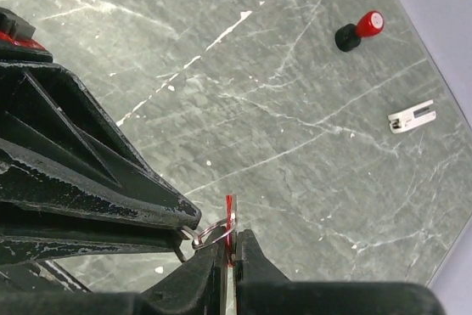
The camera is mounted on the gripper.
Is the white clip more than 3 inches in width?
no
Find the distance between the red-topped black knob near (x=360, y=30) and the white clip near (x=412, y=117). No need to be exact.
7 inches
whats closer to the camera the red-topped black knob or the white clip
the red-topped black knob
